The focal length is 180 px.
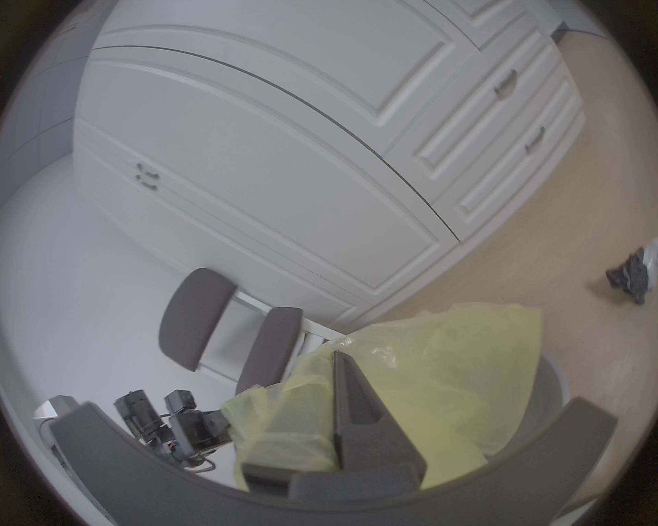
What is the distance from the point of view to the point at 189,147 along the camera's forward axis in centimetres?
34.2

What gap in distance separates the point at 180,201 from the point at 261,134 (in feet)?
1.156

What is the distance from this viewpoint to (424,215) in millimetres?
444

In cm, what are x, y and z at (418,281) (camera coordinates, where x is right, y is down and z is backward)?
(33.0, 6.4, -61.0)

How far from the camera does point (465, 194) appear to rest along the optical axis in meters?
0.388

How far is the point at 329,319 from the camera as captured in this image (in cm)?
78.7

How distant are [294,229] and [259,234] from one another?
0.370ft

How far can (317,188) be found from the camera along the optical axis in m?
0.421

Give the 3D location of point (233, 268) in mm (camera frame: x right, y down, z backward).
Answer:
(-360, 16, -617)

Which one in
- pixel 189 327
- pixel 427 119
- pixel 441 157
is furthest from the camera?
pixel 189 327

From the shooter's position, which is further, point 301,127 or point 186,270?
point 186,270

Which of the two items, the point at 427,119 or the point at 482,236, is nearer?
the point at 427,119

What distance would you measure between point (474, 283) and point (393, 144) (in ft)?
1.535

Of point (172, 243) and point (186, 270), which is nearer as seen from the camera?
point (172, 243)

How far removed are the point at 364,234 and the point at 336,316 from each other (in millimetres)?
424

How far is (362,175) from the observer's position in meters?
0.393

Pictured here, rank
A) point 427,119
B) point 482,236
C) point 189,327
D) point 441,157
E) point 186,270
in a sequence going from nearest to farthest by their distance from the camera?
point 427,119 < point 441,157 < point 482,236 < point 189,327 < point 186,270

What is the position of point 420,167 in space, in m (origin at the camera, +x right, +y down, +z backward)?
(0.219, -0.229, -0.363)

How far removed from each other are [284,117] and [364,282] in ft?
1.781

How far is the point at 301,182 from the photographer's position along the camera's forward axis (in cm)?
41.2

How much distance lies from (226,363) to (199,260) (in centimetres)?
52.7

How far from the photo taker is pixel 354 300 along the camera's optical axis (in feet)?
2.262

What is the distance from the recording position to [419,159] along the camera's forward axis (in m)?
0.351
